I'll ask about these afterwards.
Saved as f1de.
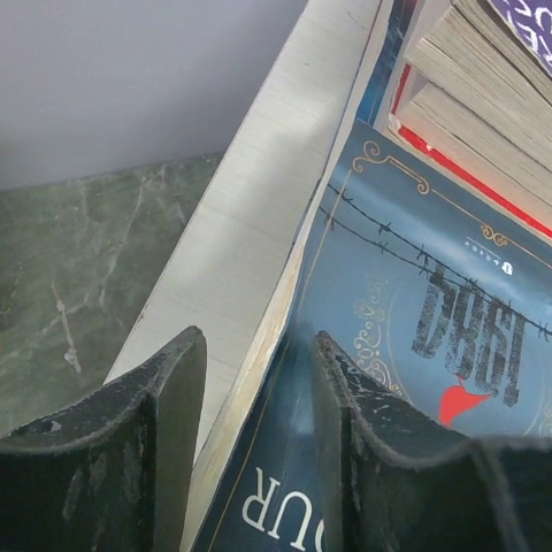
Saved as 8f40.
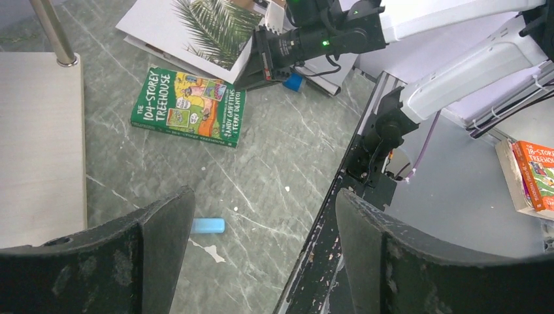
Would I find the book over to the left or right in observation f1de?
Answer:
Right.
